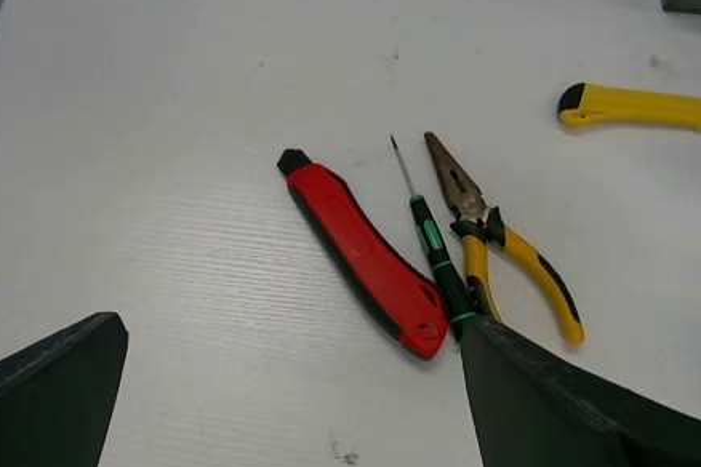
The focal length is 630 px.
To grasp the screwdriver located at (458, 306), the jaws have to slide right.
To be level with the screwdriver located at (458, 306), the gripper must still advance 12.5 centimeters.
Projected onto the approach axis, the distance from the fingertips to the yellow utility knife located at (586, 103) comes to 26.2 centimeters.
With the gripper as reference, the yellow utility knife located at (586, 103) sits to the right.
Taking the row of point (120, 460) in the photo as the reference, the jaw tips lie above it.
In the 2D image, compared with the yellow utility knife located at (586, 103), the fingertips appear lower.
